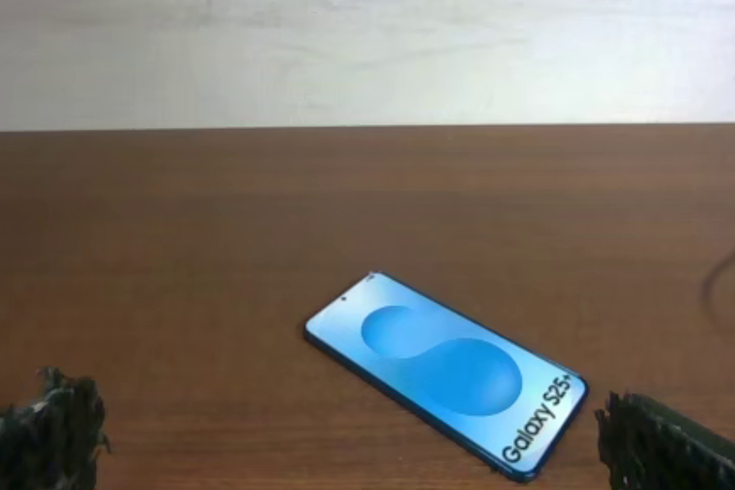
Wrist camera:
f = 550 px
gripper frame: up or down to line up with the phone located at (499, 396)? Down.
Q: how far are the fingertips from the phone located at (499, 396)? 0.223 meters.
